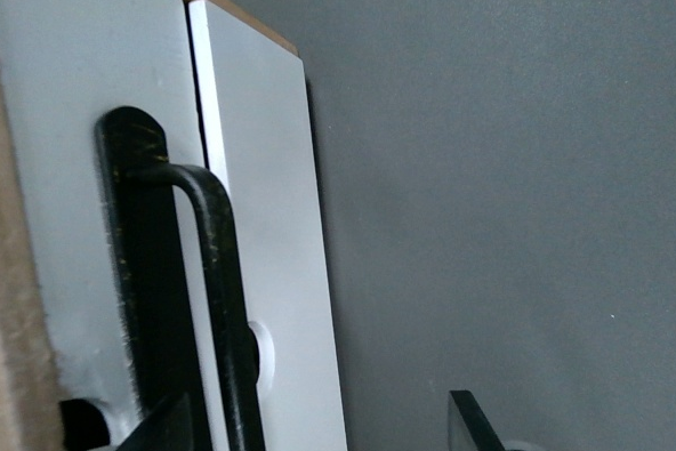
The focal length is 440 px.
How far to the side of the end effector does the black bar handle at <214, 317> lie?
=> Something like 3.4 centimetres to the left.
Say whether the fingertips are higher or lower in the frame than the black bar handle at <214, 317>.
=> The fingertips are lower in the frame.
